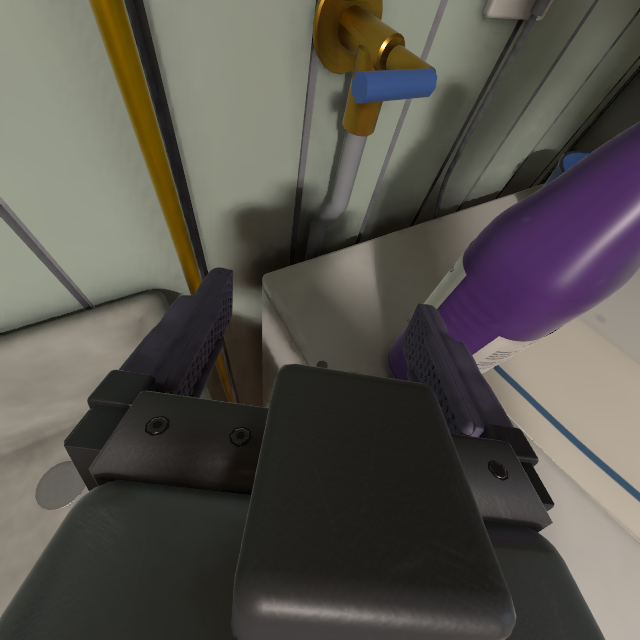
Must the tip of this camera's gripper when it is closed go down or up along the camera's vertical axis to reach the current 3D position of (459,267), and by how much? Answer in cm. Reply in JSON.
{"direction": "up", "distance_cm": 2.6}

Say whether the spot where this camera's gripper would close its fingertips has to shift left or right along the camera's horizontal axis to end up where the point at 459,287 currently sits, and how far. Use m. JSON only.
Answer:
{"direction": "right", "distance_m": 0.083}

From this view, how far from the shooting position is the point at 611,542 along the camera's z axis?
246 millimetres

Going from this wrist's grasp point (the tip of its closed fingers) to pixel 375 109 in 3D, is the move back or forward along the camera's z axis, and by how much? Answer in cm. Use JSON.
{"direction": "forward", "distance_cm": 5.6}

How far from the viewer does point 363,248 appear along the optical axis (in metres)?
0.38

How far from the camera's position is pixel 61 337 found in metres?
0.27

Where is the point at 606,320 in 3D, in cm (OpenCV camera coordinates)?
(37.2, 0.1, 38.4)

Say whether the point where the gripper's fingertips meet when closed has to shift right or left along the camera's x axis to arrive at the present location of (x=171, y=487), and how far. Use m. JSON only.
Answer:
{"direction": "left", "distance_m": 0.030}

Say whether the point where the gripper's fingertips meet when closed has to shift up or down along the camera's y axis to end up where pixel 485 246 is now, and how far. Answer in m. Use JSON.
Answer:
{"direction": "up", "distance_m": 0.034}

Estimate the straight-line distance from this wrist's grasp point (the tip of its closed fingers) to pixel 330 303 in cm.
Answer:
17.0

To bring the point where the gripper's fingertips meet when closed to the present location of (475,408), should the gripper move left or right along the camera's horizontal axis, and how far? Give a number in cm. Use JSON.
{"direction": "right", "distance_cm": 5.1}

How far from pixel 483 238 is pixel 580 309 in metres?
0.06

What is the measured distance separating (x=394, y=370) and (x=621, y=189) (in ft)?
0.65

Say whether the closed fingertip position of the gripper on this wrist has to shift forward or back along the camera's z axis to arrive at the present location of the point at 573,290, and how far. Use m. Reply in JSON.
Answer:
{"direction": "back", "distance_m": 0.021}

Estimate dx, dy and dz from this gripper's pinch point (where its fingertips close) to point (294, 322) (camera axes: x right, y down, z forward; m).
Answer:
(-0.028, 0.008, 0.150)

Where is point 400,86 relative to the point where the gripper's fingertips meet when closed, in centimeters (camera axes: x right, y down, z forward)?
(4.2, -11.9, 0.1)

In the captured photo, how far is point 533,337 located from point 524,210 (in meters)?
0.07

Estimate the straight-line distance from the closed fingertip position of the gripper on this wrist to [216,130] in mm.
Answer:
169

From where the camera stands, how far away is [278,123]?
9.47 inches

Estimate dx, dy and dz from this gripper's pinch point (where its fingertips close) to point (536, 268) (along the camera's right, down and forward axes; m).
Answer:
(0.101, -0.018, -0.018)
